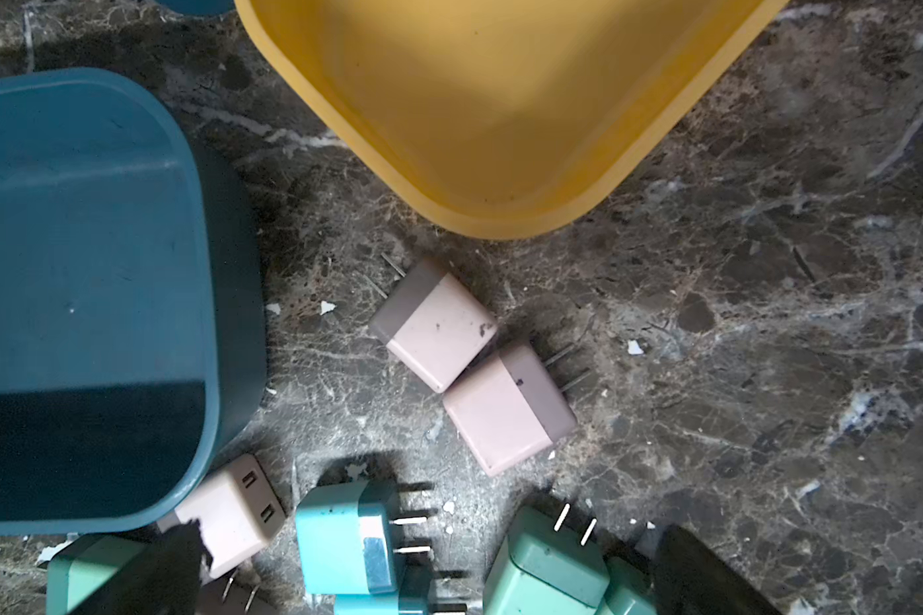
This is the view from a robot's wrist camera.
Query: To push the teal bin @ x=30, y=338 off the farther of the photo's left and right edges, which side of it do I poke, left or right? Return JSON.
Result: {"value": "left"}
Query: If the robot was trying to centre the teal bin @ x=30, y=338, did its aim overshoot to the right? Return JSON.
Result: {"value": "yes"}
